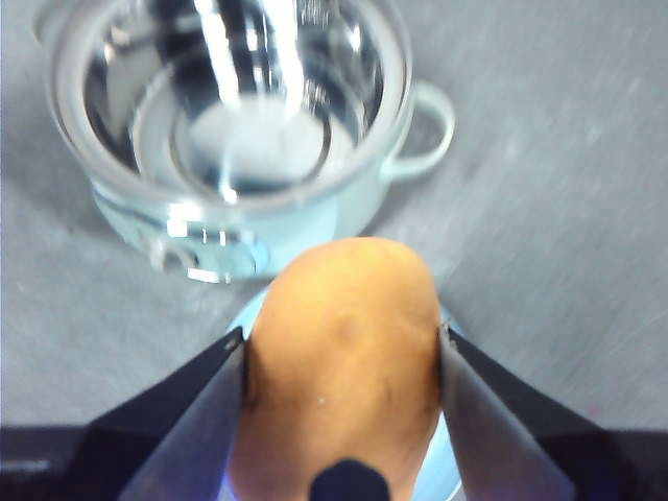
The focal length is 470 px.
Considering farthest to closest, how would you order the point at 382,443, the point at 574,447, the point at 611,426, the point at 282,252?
the point at 611,426 > the point at 282,252 > the point at 382,443 > the point at 574,447

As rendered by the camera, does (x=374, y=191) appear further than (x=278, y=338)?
Yes

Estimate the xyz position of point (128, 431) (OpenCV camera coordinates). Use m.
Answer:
(-0.034, 0.029, 0.075)

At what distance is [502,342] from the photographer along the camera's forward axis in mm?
393

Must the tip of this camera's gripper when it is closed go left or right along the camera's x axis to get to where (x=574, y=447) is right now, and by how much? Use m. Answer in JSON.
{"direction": "right", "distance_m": 0.034}

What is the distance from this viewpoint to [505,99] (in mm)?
479

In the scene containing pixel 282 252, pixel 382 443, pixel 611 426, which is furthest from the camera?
pixel 611 426

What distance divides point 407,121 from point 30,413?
35.1 centimetres

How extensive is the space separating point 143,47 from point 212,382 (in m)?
0.358

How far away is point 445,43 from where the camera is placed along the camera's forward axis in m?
0.500

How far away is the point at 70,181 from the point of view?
0.422m

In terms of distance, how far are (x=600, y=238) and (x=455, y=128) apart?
0.168m

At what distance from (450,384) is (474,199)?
1.141 ft

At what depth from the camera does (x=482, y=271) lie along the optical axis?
414 mm

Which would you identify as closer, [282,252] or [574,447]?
[574,447]

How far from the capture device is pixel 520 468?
0.083m

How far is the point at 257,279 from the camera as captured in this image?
0.401 metres

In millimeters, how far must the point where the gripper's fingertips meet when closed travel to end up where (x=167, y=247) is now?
213

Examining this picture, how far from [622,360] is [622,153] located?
0.203m

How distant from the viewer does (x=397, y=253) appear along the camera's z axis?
13.0 centimetres

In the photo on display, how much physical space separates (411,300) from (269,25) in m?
0.336

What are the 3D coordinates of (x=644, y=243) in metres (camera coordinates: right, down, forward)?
(0.275, -0.005, 0.431)

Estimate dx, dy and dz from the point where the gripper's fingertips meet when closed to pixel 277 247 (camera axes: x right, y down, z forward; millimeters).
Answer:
(-45, -27, 191)

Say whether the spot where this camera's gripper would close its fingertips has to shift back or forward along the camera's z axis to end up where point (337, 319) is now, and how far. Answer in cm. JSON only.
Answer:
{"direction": "back", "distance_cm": 2.4}

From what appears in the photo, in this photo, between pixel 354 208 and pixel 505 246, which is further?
pixel 505 246

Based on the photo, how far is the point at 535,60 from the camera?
0.498 m

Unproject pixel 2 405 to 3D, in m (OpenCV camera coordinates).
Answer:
(-0.256, 0.118, 0.354)
